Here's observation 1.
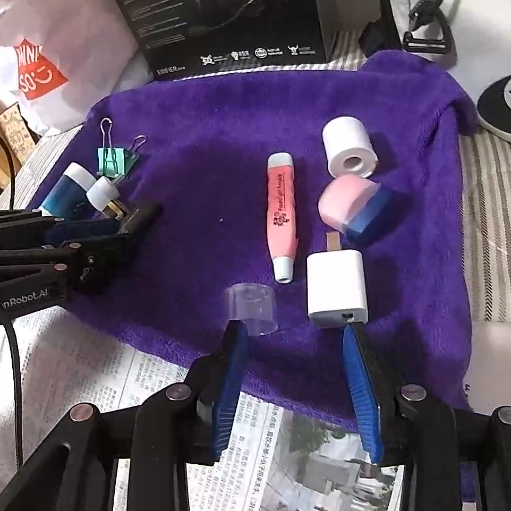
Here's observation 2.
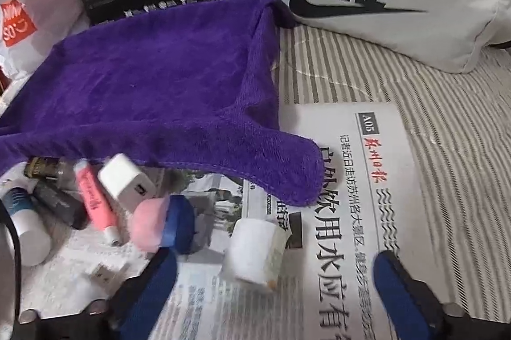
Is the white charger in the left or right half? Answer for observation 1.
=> right
